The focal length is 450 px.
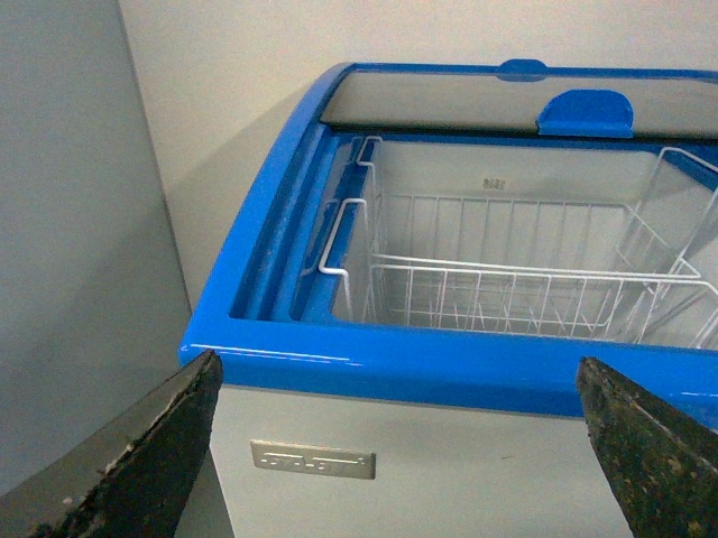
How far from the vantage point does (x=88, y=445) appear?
6.8 cm

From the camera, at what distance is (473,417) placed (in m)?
0.219

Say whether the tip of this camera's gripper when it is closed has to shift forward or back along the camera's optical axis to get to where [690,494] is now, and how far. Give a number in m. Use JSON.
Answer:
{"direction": "back", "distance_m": 0.031}

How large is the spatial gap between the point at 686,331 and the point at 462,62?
476 millimetres

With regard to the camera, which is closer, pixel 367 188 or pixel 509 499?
pixel 509 499

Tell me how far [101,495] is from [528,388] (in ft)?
0.583

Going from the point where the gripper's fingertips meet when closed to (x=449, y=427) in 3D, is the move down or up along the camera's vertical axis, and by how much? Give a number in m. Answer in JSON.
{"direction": "down", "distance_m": 0.056}

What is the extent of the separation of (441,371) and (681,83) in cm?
64.3

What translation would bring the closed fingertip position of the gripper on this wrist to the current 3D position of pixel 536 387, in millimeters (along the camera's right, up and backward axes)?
(70, -28, -96)

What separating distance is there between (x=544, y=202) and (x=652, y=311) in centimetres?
22.2

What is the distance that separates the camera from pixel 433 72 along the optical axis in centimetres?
66.1

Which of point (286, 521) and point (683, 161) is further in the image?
point (683, 161)

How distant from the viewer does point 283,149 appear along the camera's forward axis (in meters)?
0.362

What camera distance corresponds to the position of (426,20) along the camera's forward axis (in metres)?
0.645

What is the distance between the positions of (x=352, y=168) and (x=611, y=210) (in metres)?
0.445

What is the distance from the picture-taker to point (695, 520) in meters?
0.070

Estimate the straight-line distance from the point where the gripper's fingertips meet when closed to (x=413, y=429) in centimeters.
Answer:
14.3

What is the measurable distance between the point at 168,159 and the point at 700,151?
0.817 metres

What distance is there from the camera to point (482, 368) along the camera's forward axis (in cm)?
20.2

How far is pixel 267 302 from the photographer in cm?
26.4

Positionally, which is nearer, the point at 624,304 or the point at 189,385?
the point at 189,385

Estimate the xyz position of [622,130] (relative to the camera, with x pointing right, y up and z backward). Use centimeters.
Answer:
(23.4, 12.9, -39.6)

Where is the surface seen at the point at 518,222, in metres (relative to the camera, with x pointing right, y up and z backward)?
(0.259, 0.086, -0.725)

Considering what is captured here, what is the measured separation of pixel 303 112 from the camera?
0.429 m

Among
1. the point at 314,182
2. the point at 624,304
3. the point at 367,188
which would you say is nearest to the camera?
the point at 314,182

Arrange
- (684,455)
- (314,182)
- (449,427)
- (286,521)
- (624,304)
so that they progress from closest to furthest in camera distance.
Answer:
(684,455) < (449,427) < (286,521) < (314,182) < (624,304)

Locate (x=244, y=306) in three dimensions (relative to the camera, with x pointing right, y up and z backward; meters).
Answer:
(-0.064, -0.017, -0.249)
